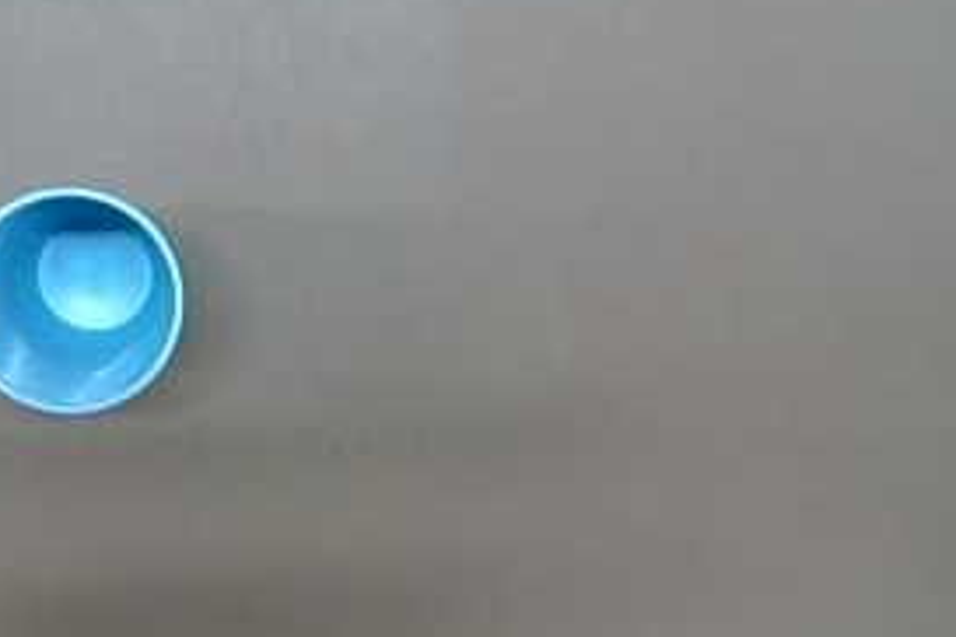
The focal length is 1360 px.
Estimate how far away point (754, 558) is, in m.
0.620
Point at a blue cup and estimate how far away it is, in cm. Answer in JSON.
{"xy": [71, 288], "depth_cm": 57.1}
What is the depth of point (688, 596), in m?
0.622
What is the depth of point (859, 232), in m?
0.594
